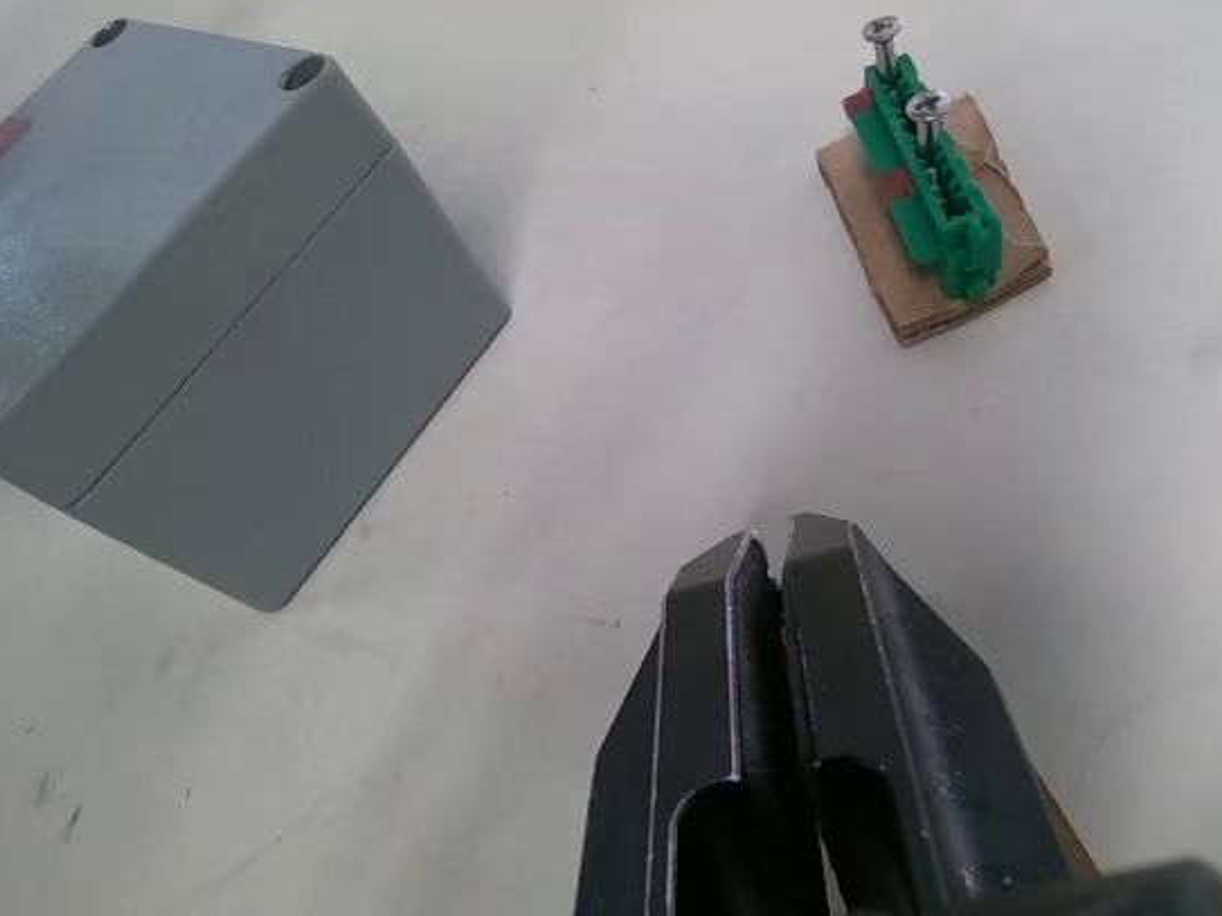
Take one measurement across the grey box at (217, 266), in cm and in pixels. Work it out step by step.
True size ≈ 6.9 cm
Endpoints: (38, 496), (354, 92)
Apparent size = √((354 − 38)² + (496 − 92)²) = 513 px
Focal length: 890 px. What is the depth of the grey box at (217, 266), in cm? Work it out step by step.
Depth = focal length × true size / apparent size = 890 × 6.9 / 513 = 12.0 cm
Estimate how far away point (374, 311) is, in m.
0.140
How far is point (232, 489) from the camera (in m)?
0.134
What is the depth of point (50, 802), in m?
0.147
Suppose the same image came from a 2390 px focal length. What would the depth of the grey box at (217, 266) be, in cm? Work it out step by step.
Depth = focal length × true size / apparent size = 2390 × 6.9 / 513 = 32.1 cm
